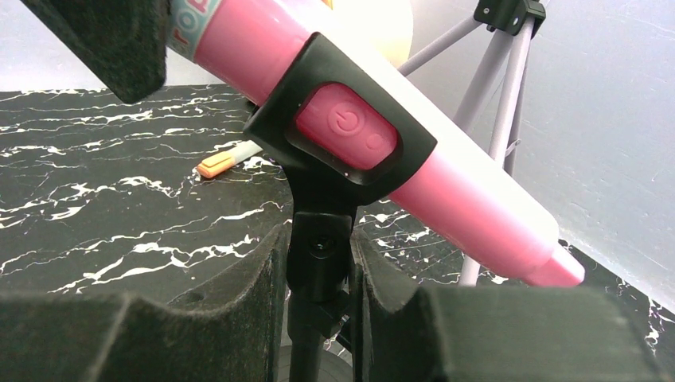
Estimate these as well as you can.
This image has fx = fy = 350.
Query: camera to the surface at (97, 194) longer than camera to the surface at (238, 102)? (yes/no)
Result: No
Query: Guess how far the surface at (425, 172) is from the lens. Answer in inches.
Result: ~3.9 in
Query: Does the surface at (568, 199) sit beyond the 10 in mark from the camera? (yes/no)
Result: Yes
Query: In terms of depth, which comes first from the camera: the surface at (387, 185) or the surface at (523, 256)?
Result: The surface at (387, 185)
Query: I want to know how far the surface at (608, 228) is from the camera. Answer in inches.
Result: ~19.7 in
Query: Distance from the surface at (387, 185) to the surface at (238, 102) in inches?
Result: ~20.2 in
